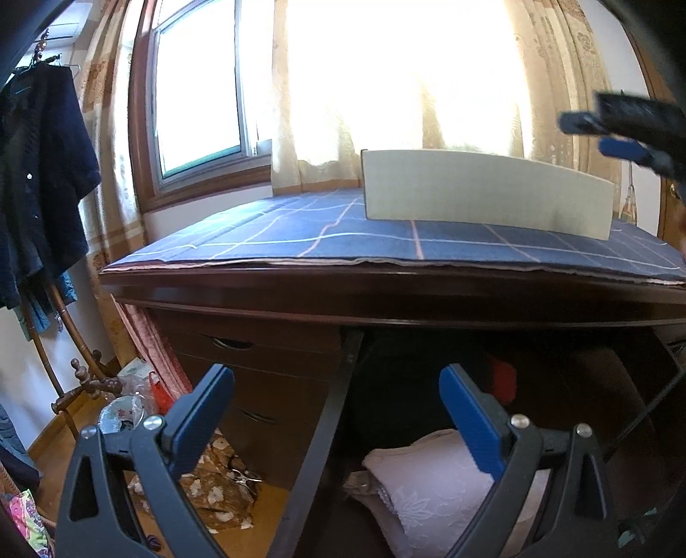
Tell which is farther away: the dark wooden desk at [386, 296] or the underwear at [428, 485]. Answer: The dark wooden desk.
Tell which is farther away: the open drawer at [326, 429] or the spot at pixel [193, 295]. Answer: The spot at pixel [193, 295].
Tell which is farther away: the spot at pixel [173, 353] or the spot at pixel [422, 263]. Answer: The spot at pixel [173, 353].
Tell which is farther away: the spot at pixel [135, 147] or the spot at pixel [482, 276]. Answer: The spot at pixel [135, 147].
Tell which is farther away: the spot at pixel [388, 318] or the spot at pixel [308, 437]. Answer: The spot at pixel [308, 437].
How much distance lies between the underwear at [428, 485] and the dark wooden desk at [386, 296], point to point, in cm? Answer: 13.0 centimeters.
